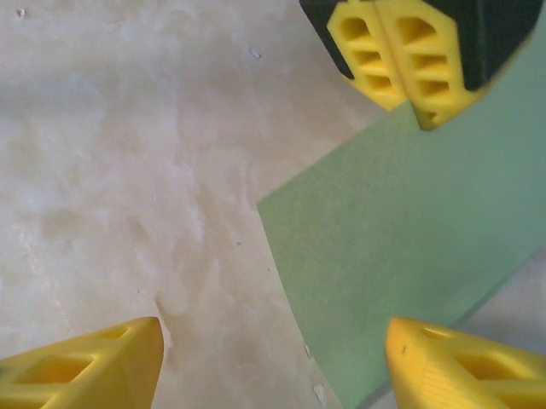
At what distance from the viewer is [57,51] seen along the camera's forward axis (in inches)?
5.86

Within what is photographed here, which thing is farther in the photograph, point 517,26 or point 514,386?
point 517,26

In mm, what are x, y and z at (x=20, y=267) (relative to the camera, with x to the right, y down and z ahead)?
(-95, 22, 125)

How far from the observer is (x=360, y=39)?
3.97 inches

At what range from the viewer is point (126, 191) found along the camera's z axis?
13.8 cm

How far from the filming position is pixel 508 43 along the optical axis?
89 millimetres

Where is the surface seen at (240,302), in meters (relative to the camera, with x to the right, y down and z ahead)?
(-0.013, 0.038, 0.134)

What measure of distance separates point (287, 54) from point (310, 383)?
0.149 meters

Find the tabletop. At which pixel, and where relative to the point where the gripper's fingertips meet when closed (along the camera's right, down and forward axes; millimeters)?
(129, 170), offset (-61, -51, 47)

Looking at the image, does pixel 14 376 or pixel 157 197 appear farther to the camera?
pixel 157 197

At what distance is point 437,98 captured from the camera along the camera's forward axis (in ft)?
0.340

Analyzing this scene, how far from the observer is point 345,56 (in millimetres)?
111

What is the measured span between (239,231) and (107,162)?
63mm

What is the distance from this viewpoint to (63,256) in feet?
0.422

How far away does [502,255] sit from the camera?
0.155 m

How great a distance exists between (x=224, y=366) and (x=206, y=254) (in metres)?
0.044

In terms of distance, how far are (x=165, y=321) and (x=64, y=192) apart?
2.62 inches

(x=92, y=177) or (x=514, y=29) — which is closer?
(x=514, y=29)
